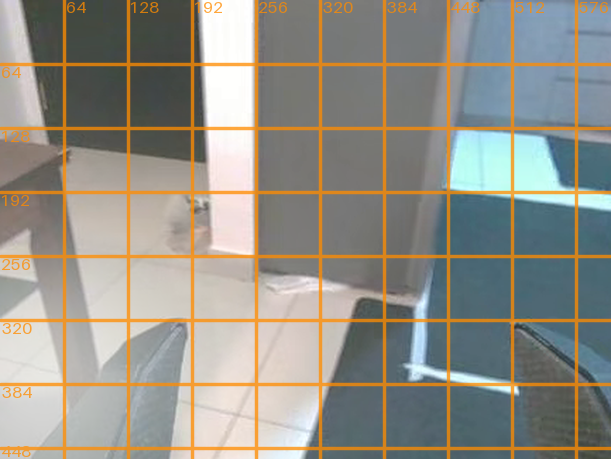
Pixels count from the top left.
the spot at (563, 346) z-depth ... 4 inches
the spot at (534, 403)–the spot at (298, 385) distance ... 45 inches
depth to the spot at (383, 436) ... 43 inches
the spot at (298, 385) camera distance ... 48 inches
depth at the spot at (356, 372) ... 49 inches
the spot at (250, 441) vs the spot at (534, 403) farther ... The spot at (250, 441)
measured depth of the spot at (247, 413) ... 44 inches
